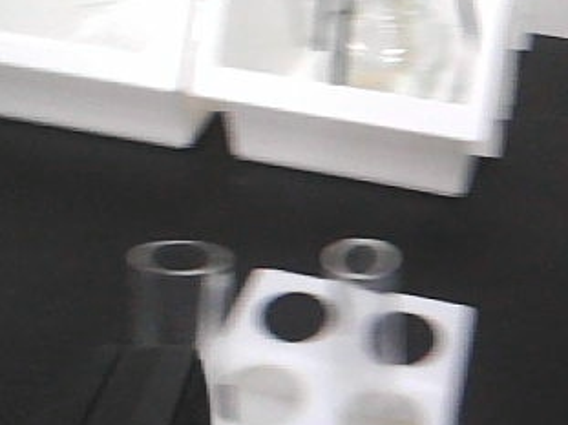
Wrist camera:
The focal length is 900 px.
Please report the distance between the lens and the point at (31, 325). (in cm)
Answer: The camera is 42.3 cm from the point at (31, 325).
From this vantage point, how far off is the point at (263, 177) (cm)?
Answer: 50.4 cm, roughly.
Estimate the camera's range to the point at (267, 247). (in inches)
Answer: 18.0 in, roughly.
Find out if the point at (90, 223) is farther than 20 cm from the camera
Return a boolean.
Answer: True
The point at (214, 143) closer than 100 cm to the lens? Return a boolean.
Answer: True
